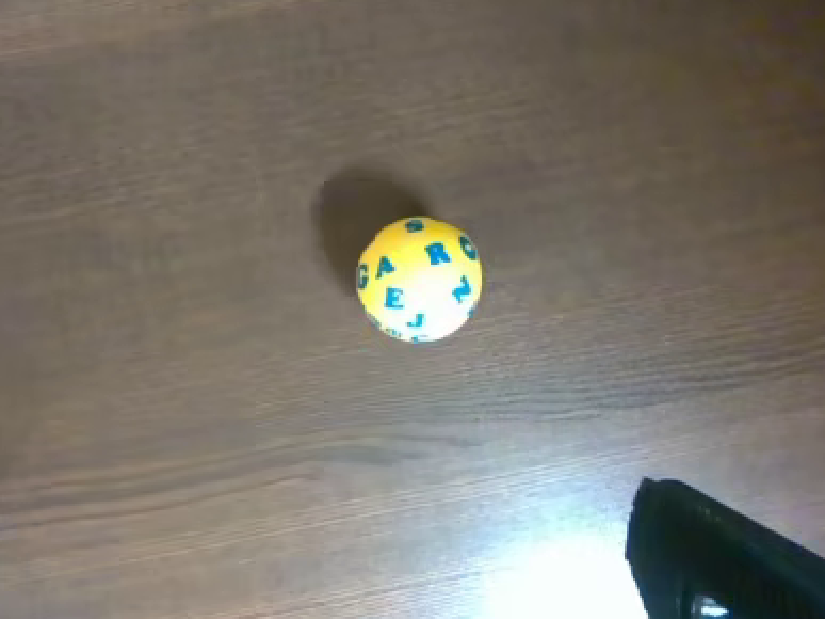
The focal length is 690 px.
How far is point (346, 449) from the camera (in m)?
0.402
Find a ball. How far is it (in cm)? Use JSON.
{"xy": [421, 278], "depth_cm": 34.2}
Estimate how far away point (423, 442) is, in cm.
40.4
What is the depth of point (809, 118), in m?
0.419
